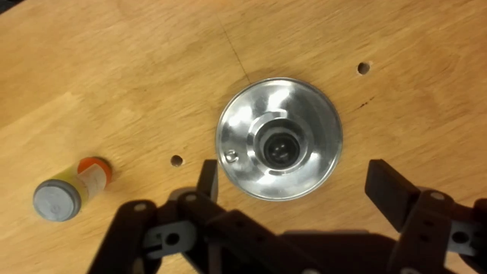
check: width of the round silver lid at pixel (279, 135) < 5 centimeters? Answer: No.
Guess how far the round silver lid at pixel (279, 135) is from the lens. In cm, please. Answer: About 18.9 centimeters.
